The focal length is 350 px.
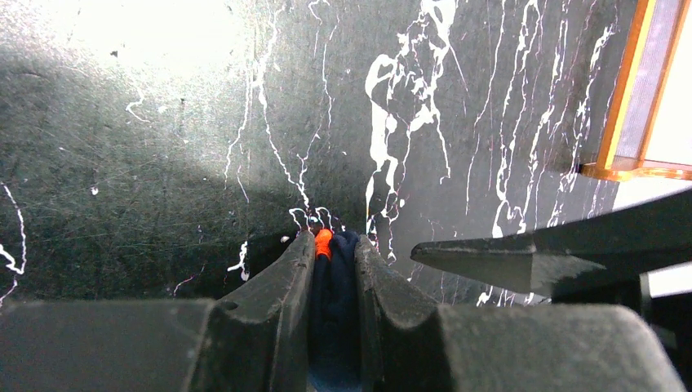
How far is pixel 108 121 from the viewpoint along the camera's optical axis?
0.096 m

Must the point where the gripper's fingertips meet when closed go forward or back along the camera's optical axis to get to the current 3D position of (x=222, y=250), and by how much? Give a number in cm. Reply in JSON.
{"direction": "back", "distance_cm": 2.3}

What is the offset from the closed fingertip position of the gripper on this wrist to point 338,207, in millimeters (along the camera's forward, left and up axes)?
(10, -2, 14)

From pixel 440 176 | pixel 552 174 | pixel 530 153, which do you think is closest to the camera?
pixel 440 176

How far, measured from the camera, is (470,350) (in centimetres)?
3.4

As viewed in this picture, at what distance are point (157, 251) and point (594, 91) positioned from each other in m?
0.410

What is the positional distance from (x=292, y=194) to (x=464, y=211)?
0.456 ft

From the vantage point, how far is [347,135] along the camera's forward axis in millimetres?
152

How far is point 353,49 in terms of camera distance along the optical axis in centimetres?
14.3

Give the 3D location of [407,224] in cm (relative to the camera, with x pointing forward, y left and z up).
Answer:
(19.7, -3.8, -1.4)

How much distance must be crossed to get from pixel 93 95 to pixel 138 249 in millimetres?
46

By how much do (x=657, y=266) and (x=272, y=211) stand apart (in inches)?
5.49

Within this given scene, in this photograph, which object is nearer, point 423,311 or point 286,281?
point 423,311

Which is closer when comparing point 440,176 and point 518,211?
point 440,176

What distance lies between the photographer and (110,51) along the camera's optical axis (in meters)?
0.092

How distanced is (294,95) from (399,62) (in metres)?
0.059

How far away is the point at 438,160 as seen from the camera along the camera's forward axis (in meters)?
0.201

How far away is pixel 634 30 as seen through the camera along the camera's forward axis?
0.324 meters

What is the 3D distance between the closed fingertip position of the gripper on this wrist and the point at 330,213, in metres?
0.014

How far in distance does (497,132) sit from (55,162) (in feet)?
0.775

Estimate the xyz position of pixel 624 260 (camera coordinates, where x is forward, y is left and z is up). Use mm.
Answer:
(126, -103, -22)

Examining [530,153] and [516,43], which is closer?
[516,43]

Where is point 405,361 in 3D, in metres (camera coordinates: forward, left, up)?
(0.050, -0.010, -0.023)

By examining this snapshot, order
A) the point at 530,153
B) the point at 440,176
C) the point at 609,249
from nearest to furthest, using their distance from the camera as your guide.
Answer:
1. the point at 609,249
2. the point at 440,176
3. the point at 530,153

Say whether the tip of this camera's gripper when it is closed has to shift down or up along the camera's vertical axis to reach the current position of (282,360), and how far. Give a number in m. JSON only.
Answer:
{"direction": "down", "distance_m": 0.018}

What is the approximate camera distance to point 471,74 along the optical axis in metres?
0.202

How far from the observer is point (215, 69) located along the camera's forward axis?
110 millimetres
